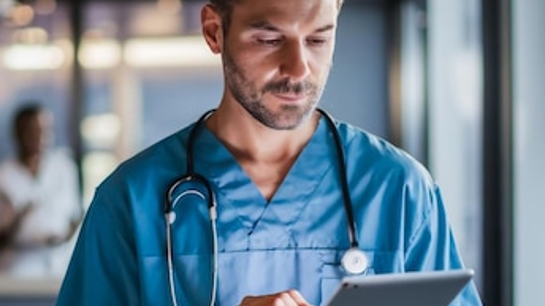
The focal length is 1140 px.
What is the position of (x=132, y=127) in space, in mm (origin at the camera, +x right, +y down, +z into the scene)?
(-839, -152, 6800)

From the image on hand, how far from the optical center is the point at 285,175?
1426 mm

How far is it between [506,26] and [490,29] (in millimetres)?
51

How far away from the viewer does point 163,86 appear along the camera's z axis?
268 inches

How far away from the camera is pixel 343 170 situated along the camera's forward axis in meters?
1.41

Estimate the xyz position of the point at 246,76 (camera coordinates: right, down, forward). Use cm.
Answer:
(-3, -9, 130)

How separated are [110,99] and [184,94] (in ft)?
1.47

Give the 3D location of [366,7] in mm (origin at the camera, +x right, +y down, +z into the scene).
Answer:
(503, -782, 6188)

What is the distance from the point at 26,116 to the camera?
15.9 ft

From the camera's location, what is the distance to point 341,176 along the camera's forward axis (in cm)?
141

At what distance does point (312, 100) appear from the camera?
1.30 metres

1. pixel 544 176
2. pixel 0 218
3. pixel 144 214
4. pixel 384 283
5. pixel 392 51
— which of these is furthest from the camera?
pixel 392 51

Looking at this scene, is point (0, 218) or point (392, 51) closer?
point (0, 218)

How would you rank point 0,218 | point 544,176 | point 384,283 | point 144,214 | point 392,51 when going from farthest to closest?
1. point 392,51
2. point 0,218
3. point 544,176
4. point 144,214
5. point 384,283

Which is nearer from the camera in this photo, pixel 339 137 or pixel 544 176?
pixel 339 137

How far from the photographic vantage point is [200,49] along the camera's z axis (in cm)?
681

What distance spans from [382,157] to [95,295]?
1.29 feet

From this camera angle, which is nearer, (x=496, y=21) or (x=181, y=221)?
(x=181, y=221)

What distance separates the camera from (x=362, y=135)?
4.80 ft

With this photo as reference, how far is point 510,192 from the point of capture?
3301 mm

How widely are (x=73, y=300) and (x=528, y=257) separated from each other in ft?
6.96

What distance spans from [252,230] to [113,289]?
184 mm

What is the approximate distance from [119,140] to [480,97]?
371cm
